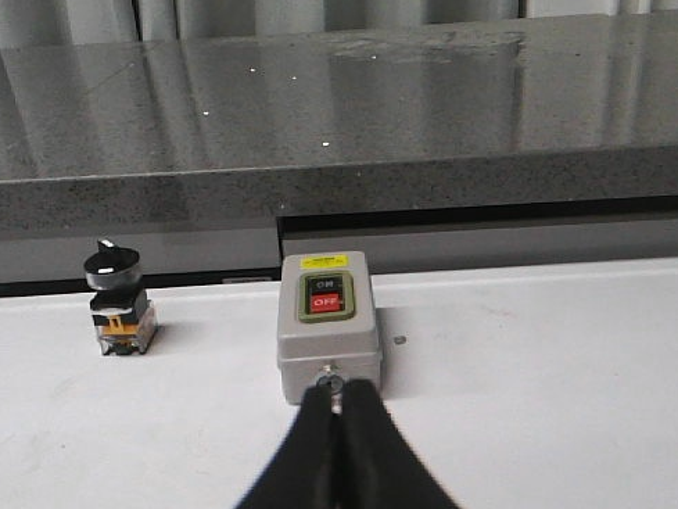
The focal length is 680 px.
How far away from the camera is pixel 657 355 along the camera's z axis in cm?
42.0

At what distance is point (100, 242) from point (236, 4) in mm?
746

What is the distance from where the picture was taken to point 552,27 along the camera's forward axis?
0.935 metres

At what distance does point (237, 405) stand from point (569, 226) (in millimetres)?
286

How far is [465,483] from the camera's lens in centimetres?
33.8

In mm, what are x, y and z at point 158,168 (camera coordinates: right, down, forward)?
(-131, -63, 496)

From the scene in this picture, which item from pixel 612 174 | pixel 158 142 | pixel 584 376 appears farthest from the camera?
pixel 158 142

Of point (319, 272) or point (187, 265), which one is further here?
point (187, 265)

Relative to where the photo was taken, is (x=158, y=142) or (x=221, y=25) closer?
(x=158, y=142)

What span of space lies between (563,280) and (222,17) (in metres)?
0.767

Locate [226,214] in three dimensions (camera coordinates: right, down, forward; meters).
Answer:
(-0.082, -0.030, 0.500)

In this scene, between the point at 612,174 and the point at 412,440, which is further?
the point at 612,174

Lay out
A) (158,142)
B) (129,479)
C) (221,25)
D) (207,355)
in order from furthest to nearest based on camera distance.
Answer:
(221,25) > (158,142) > (207,355) > (129,479)

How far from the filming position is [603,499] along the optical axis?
0.323 metres

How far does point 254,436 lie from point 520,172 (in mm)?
259

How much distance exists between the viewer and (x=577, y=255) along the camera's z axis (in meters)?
0.534

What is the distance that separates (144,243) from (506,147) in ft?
0.923

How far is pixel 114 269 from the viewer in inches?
16.80

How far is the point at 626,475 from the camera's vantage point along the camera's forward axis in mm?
336

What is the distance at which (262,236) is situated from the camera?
528mm

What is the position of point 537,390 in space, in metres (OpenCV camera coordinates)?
(0.115, 0.079, 0.398)

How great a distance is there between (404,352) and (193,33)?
0.776 meters

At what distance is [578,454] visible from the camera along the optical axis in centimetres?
35.1
